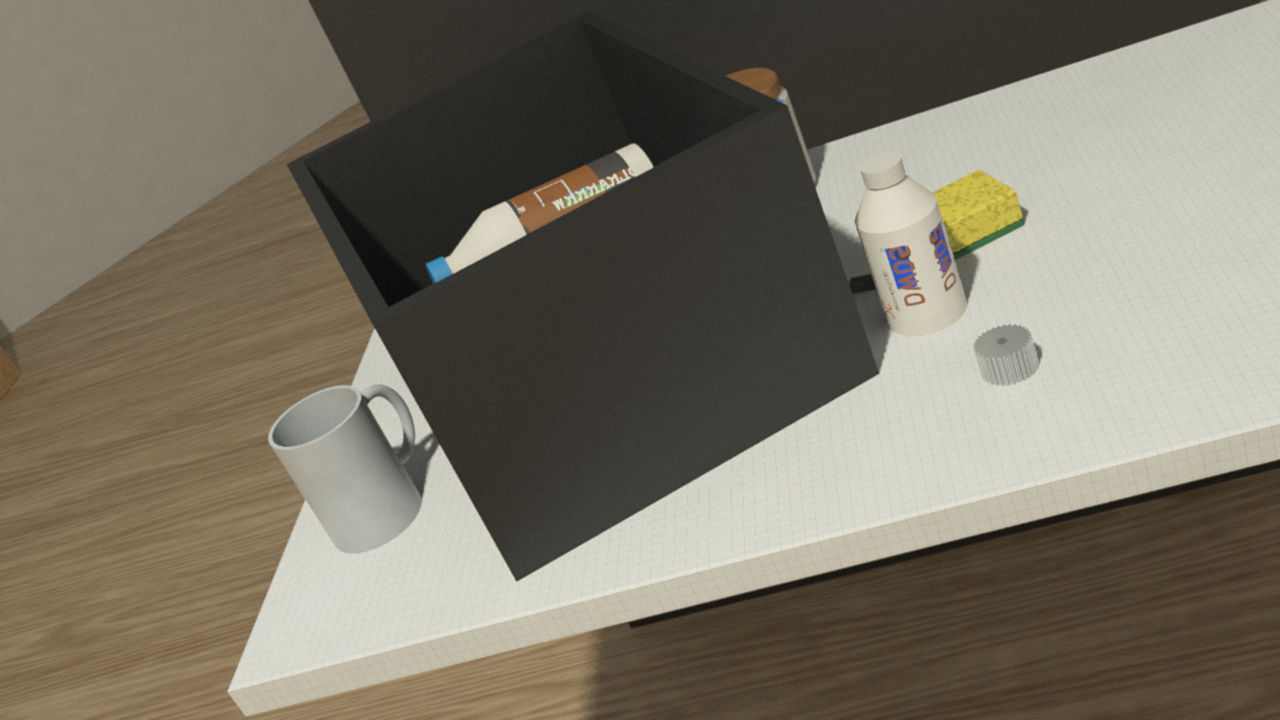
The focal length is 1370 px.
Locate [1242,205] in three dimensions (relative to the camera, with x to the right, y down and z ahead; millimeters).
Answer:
(440, -113, 1004)

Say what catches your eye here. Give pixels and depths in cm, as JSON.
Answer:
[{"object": "mug", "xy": [349, 465], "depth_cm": 101.8}, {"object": "gear", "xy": [1006, 355], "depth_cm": 91.8}]

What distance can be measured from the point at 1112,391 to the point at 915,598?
0.973 metres

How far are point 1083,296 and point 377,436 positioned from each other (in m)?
0.529

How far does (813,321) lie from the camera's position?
0.960 metres

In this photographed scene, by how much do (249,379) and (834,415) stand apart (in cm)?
242.5

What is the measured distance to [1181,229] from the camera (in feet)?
3.304

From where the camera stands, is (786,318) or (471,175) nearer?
(786,318)

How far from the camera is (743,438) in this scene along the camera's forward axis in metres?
0.976

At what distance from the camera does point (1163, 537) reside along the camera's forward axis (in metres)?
1.740

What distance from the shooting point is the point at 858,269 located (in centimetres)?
113.0

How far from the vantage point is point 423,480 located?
3.640ft

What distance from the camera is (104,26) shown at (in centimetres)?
412.7

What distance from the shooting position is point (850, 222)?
1202 millimetres

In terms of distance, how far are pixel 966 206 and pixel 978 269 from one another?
0.178 ft

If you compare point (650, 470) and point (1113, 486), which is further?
point (650, 470)

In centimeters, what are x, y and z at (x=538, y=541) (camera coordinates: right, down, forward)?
(-7.0, 12.5, 94.6)

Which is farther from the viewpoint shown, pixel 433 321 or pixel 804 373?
pixel 804 373
